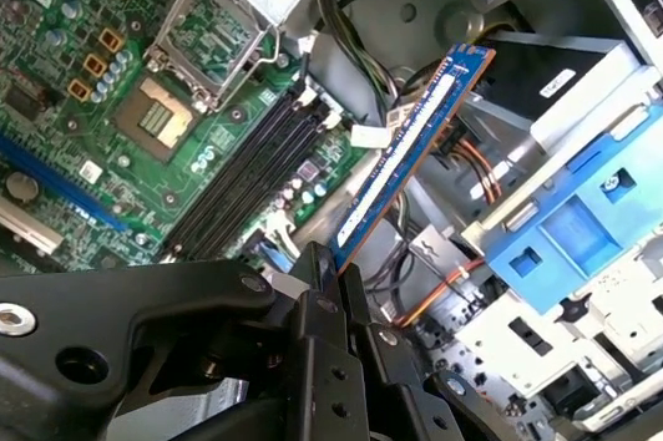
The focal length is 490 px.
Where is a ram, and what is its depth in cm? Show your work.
Location: (406, 151)
Opposite edges: (333, 254), (475, 48)
Apparent span = sqrt((475 - 333)**2 + (254 - 48)**2) = 250 px
Actual span ~ 7.1 cm
Distance from the camera = focal length * actual span / apparent span = 490 * 7.1 / 250 = 13.9 cm
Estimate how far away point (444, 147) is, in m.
0.308
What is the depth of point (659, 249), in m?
0.211
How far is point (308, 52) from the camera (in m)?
0.297
